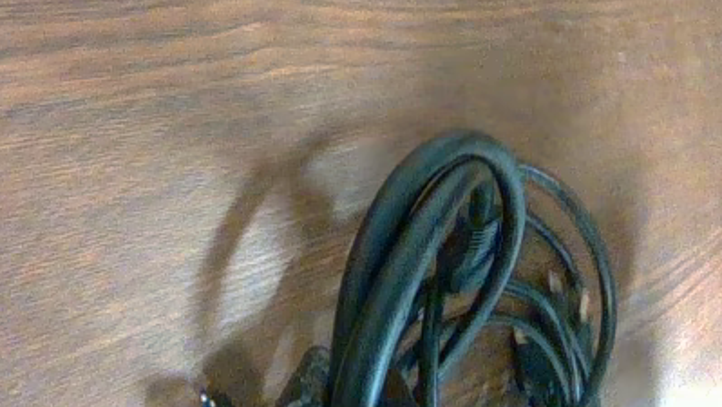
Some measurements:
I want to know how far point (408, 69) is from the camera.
21.8 centimeters.

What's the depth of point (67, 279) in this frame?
14.7 centimeters.

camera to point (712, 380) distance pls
39.0 centimeters.

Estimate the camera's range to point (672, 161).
35.4 centimeters.

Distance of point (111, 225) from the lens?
15.3 centimeters.

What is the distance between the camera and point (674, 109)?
35.7 centimeters.

